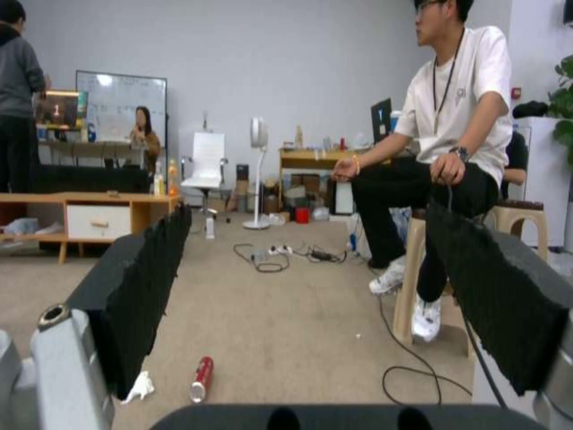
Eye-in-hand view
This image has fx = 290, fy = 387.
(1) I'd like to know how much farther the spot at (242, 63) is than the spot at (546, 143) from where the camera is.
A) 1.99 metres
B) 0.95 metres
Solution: A)
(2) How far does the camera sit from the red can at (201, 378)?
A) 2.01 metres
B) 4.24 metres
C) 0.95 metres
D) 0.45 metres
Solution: C)
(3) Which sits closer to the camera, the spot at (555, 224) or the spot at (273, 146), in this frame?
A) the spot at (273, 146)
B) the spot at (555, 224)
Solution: B)
